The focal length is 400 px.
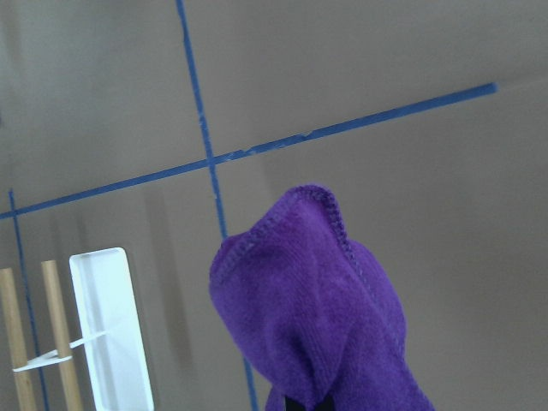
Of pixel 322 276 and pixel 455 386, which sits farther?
pixel 455 386

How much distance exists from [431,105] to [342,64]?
10.5cm

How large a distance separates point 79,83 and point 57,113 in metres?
0.064

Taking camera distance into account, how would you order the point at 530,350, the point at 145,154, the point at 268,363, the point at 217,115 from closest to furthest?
the point at 268,363 → the point at 530,350 → the point at 217,115 → the point at 145,154

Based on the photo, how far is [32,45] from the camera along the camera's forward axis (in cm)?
63.4

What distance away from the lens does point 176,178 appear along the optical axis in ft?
1.739

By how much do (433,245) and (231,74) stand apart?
1.009ft

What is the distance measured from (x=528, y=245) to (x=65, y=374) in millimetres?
535

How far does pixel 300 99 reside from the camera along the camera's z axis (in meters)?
0.453

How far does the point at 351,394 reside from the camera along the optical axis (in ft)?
0.444

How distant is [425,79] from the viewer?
0.397 m

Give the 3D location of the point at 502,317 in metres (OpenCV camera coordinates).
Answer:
(0.218, 0.108, 0.379)

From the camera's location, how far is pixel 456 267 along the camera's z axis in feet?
1.291

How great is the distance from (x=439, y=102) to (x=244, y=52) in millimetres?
234

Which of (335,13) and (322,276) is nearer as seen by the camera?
(322,276)

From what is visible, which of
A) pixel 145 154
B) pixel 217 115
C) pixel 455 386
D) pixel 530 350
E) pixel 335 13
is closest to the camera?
pixel 530 350

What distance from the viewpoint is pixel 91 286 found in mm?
604

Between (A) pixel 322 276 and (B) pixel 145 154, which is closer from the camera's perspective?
(A) pixel 322 276

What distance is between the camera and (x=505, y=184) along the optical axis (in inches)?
14.67

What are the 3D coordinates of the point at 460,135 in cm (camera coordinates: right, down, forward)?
(18.1, -6.7, 38.7)

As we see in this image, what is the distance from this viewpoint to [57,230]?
631 millimetres

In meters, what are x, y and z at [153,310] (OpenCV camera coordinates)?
(-0.171, 0.149, 0.557)

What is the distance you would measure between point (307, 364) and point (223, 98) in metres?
0.410
